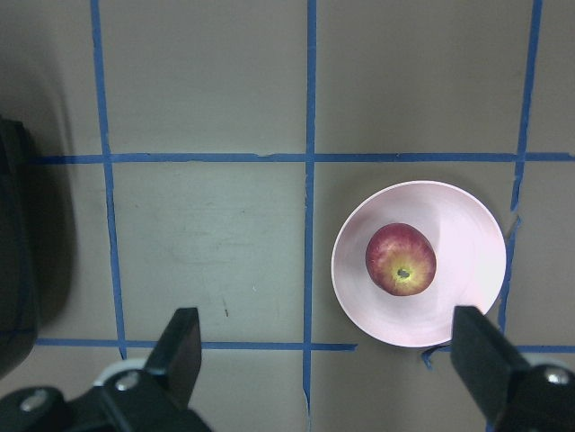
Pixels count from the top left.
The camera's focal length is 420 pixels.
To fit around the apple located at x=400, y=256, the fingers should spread 7.1 centimeters.
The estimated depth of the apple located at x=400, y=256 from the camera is 43.1 centimeters.
